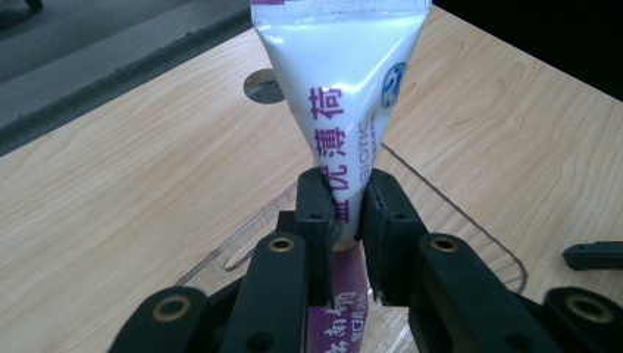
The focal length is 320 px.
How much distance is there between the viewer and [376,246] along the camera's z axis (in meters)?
0.08

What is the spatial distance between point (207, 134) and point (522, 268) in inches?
10.60

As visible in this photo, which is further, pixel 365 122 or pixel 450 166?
pixel 450 166

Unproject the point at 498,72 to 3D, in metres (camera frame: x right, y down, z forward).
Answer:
(0.198, -0.110, 0.336)

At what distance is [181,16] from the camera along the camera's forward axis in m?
1.34

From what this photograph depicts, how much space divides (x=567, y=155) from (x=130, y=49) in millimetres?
1404

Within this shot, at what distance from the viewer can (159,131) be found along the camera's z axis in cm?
28.0

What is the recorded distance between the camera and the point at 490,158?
27.7 cm

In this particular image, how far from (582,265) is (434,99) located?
0.588 feet

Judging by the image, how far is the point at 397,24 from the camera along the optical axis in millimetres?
78

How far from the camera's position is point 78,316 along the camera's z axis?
20.3 centimetres

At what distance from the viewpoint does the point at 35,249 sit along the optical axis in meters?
0.22

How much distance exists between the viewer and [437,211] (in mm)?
250

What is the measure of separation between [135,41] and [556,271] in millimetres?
1466

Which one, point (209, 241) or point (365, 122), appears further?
point (209, 241)

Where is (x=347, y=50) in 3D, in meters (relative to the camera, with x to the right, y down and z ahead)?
(0.009, -0.031, 0.078)
